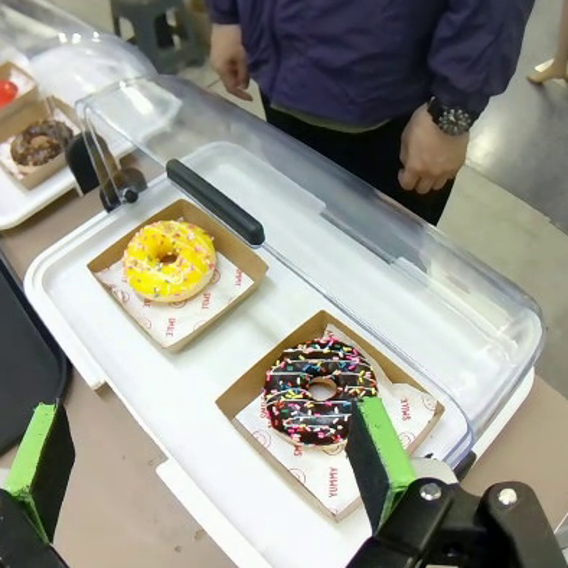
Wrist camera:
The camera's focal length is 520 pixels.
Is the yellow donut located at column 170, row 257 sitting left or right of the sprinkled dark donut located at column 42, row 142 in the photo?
right
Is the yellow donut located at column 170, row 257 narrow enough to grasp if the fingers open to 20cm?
yes
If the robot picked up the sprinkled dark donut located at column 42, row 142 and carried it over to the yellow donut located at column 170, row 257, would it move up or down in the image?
down
